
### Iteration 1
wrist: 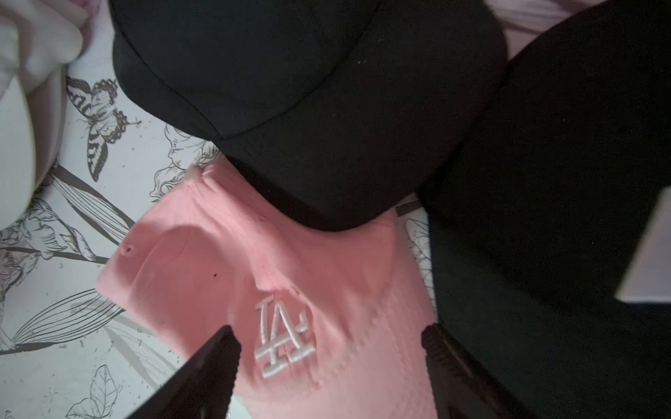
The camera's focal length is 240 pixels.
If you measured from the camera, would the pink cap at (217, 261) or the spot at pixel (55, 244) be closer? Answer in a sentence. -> The closer one is the pink cap at (217, 261).

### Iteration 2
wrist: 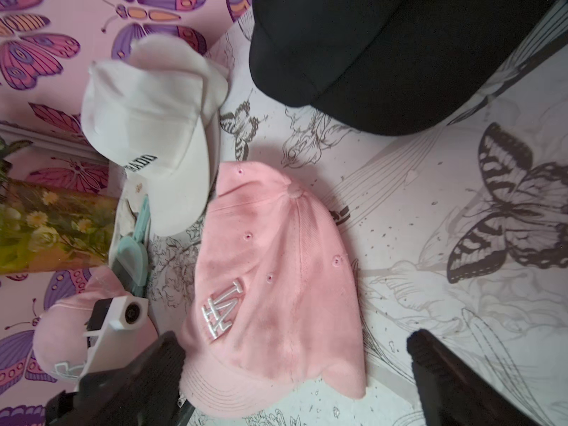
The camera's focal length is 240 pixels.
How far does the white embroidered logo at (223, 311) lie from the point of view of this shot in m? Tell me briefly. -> Somewhere near 0.187 m.
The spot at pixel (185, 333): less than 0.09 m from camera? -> no
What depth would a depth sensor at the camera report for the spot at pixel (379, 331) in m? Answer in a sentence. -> The spot at pixel (379, 331) sits about 0.168 m away.
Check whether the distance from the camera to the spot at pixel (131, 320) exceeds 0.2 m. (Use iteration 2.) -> yes
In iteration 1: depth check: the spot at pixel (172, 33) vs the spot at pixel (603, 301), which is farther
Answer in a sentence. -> The spot at pixel (172, 33) is the more distant one.

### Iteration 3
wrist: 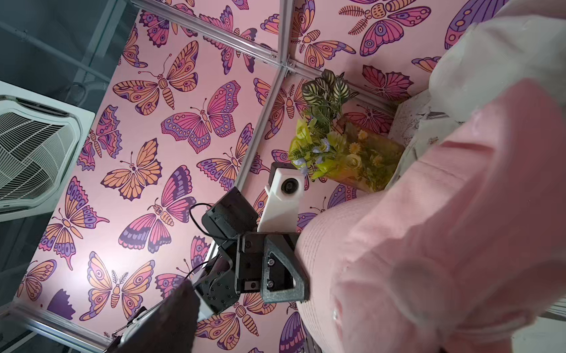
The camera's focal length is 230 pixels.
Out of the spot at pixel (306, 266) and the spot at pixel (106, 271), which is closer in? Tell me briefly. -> the spot at pixel (306, 266)
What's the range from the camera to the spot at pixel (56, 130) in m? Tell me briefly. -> Looks like 1.755 m.
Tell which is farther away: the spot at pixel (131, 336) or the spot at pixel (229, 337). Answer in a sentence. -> My answer is the spot at pixel (229, 337).
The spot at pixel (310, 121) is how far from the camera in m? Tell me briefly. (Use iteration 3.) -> Maybe 0.702 m.
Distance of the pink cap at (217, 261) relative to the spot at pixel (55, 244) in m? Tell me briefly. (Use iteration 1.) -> Around 0.196 m.
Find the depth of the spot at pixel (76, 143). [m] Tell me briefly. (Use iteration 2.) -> 0.641 m or so.
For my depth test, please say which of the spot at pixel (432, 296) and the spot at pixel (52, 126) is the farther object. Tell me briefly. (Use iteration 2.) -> The spot at pixel (52, 126), by depth.
